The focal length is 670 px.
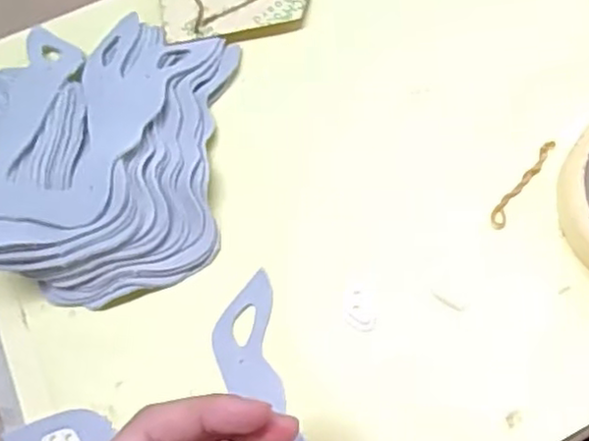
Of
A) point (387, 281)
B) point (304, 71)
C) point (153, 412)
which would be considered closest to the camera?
point (153, 412)

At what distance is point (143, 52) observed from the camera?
361 millimetres

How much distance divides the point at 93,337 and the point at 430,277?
0.530 ft

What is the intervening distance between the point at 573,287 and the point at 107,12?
28.7cm

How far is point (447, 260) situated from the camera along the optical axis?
32.5 centimetres

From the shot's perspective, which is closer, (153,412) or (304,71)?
(153,412)

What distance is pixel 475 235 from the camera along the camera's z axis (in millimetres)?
327

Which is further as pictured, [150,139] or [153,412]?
[150,139]

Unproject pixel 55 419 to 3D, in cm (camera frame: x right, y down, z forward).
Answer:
(-10.5, 8.9, 33.1)

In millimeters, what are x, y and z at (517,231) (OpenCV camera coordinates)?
(112, 6, 324)

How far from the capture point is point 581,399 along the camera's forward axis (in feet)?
0.969

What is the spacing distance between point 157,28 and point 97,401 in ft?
0.620

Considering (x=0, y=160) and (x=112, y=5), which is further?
(x=112, y=5)

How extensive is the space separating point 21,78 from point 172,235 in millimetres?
118

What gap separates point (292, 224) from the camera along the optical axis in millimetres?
340

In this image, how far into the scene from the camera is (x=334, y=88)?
0.363 meters

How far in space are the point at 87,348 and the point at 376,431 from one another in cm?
14.0

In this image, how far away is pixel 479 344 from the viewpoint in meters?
0.311

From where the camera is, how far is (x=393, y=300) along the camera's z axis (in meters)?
0.322

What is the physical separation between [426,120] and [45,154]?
190 mm

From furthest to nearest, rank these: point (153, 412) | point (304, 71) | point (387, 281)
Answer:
point (304, 71) → point (387, 281) → point (153, 412)

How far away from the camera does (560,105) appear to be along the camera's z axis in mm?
338

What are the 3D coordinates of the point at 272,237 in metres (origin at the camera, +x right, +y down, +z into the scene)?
(-0.009, 0.008, 0.338)
